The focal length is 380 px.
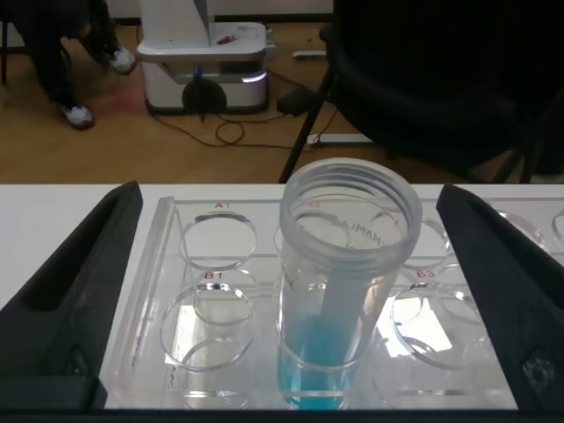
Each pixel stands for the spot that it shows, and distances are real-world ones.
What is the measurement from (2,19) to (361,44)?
62.18 inches

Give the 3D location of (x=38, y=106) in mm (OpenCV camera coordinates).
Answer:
(-1225, -528, 1826)

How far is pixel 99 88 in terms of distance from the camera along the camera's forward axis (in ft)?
6.417

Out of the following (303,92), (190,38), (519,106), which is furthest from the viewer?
(303,92)

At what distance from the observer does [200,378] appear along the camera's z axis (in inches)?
6.38

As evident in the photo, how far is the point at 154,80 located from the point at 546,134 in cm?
147.8

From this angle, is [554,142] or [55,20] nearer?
[554,142]

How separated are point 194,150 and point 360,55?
2.872ft

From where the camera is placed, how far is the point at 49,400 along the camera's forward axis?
6.4cm

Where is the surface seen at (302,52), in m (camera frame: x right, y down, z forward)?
(0.122, -0.967, 2.312)

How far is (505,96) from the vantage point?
0.697 meters

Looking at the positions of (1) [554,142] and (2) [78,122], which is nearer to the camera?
(1) [554,142]

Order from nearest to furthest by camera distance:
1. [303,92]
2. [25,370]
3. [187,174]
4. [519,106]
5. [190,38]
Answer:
[25,370] < [519,106] < [187,174] < [190,38] < [303,92]

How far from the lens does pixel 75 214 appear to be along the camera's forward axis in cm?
24.3

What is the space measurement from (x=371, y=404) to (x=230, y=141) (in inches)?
59.76

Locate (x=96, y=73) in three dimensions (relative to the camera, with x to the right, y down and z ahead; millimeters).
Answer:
(-1061, -791, 2105)

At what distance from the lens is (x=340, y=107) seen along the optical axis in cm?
98.7

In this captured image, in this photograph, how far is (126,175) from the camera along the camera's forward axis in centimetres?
142.7

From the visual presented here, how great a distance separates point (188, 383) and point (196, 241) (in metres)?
0.087

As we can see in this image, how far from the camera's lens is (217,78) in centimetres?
166.6

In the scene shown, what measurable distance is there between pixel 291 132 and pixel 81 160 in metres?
0.886

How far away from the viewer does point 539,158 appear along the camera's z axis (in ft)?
2.486

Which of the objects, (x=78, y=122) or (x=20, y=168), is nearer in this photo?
(x=20, y=168)
